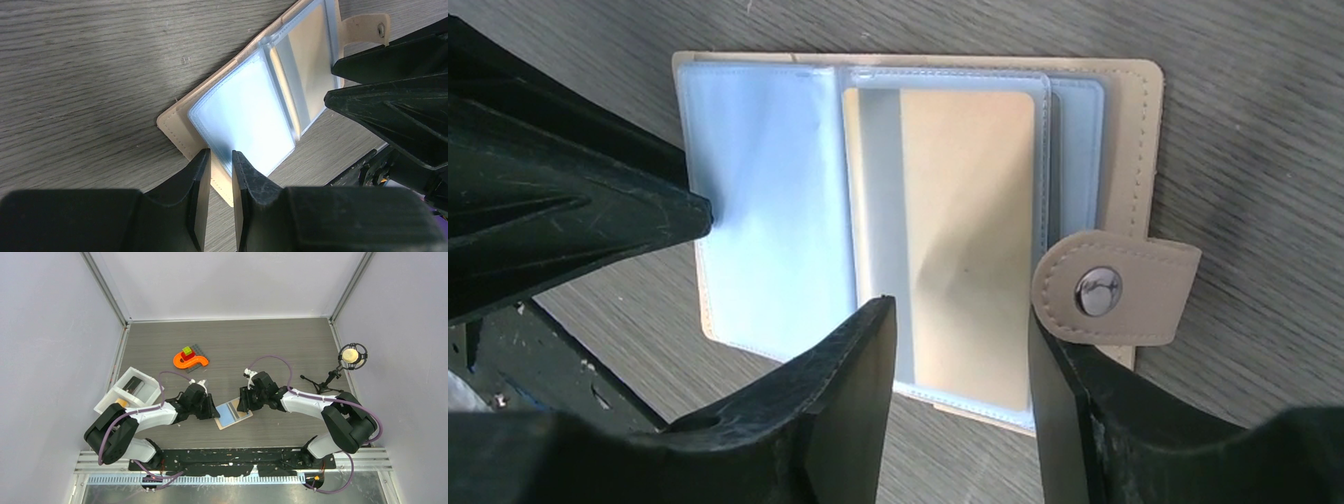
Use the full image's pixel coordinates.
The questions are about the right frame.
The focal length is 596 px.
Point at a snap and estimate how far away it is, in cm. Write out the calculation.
Location: (1098, 290)
Opposite edges: (1099, 268), (1099, 316)
Size in pixels = 316 - 268 = 48 px
True size ≈ 1.1 cm
Distance = focal length * true size / size in pixels = 596 * 1.1 / 48 = 13.7 cm
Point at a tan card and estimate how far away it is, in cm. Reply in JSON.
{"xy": [958, 191], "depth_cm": 15.4}
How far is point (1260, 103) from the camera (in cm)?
12.3
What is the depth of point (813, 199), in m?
0.18
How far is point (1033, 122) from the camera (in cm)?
14.0
